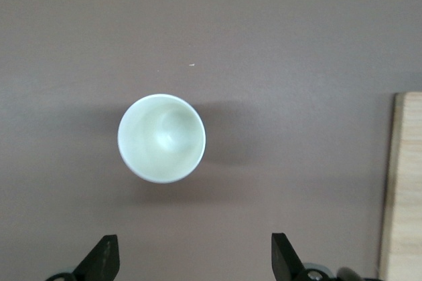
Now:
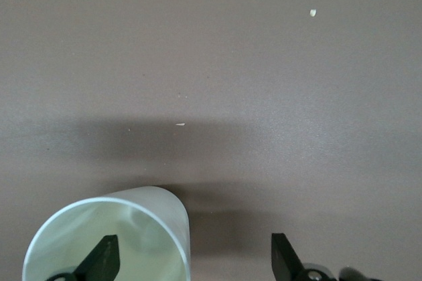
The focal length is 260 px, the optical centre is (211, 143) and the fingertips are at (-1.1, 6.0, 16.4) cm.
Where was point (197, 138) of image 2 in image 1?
[203, 73]
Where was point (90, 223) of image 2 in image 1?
[138, 127]
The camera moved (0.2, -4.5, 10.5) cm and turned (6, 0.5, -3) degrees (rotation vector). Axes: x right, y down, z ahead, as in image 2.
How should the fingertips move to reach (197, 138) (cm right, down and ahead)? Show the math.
Match in image 1: (203, 73)
Lens distortion: small
Without the rotation = (203, 73) rotated by (-6, -0.5, 3) degrees = (204, 101)
Parallax in y = 101 - 138 = -37 px
Pixels from centre = 101 - 143 = -42 px
Depth = (focal length * move down - pixels from centre * move ahead) / parallax = (260 * (-4.5) - (-42) * 10.5) / (-37) = (-1170 - (-441)) / (-37) = -729 / (-37) = 19.7 cm
Right of the camera = (x - centre x) * depth / focal length = (197 - 211) * 19.7 / 260 = -1.1 cm
Down from the camera = (y - centre y) * depth / focal length = (138 - 143) * 19.7 / 260 = -0.4 cm
From the fingertips = (right, down, depth) - fingertips = (-1.1, -0.4, 19.7) - (-1.1, 6.0, 16.4) = (0.0, -6.4, 3.3) cm
If I closed now, would that point be between the fingertips? no
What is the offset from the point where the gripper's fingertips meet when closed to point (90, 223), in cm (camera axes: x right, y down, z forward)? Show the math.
Match in image 1: (138, 127)
Lens distortion: small
Without the rotation = (138, 127) rotated by (-6, -0.5, 3) degrees = (136, 150)
Parallax in y = 150 - 223 = -73 px
Pixels from centre = 150 - 143 = 7 px
Depth = (focal length * move down - pixels from centre * move ahead) / parallax = (260 * (-4.5) - 7 * 10.5) / (-73) = (-1170 - 73.5) / (-73) = -1243.5 / (-73) = 17.0 cm
Right of the camera = (x - centre x) * depth / focal length = (90 - 211) * 17.0 / 260 = -7.9 cm
Down from the camera = (y - centre y) * depth / focal length = (223 - 143) * 17.0 / 260 = 5.2 cm
From the fingertips = (right, down, depth) - fingertips = (-7.9, 5.2, 17.0) - (-1.1, 6.0, 16.4) = (-6.8, -0.8, 0.6) cm
If I closed now, would that point be between the fingertips? no
